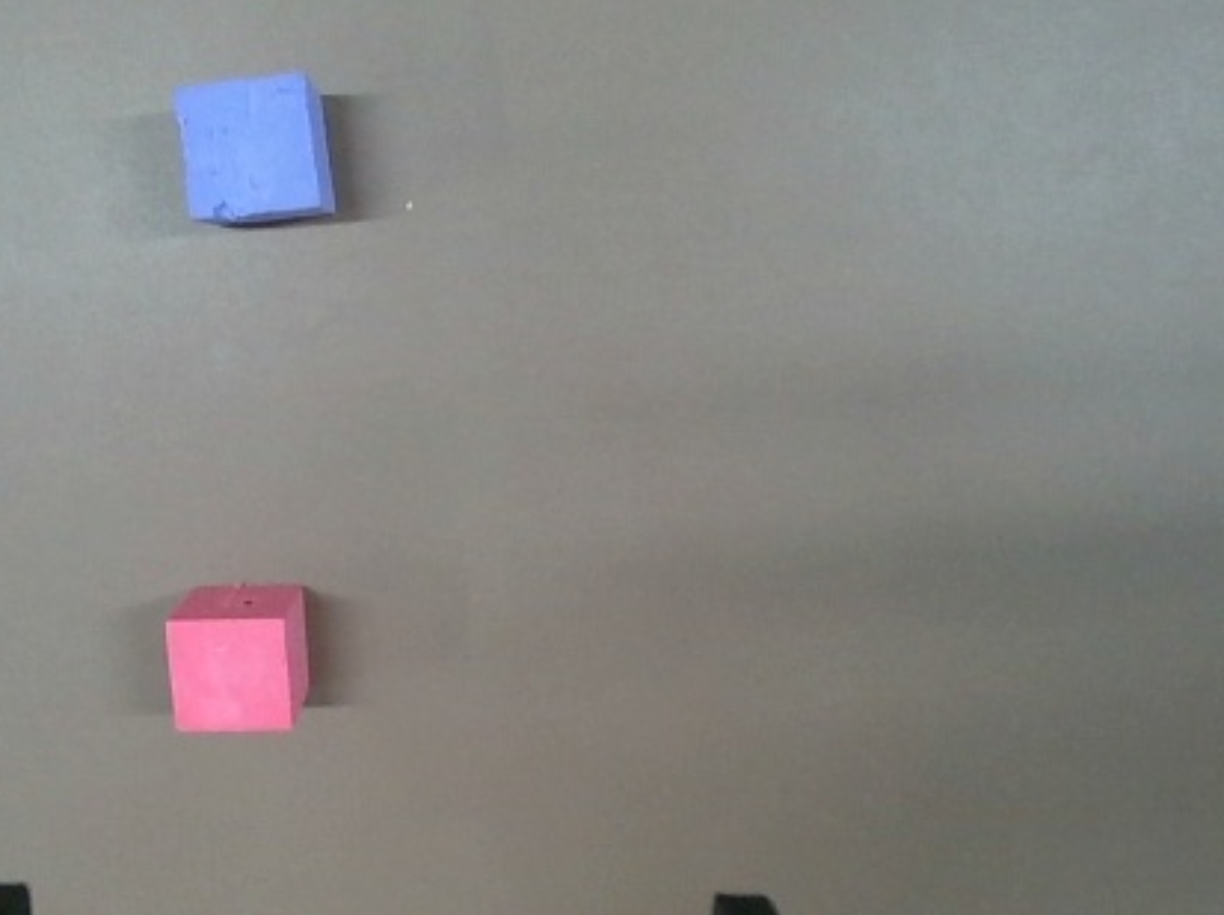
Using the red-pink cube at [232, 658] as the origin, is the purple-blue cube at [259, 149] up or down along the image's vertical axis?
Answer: up
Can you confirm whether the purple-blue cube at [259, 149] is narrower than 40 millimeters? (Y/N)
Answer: N
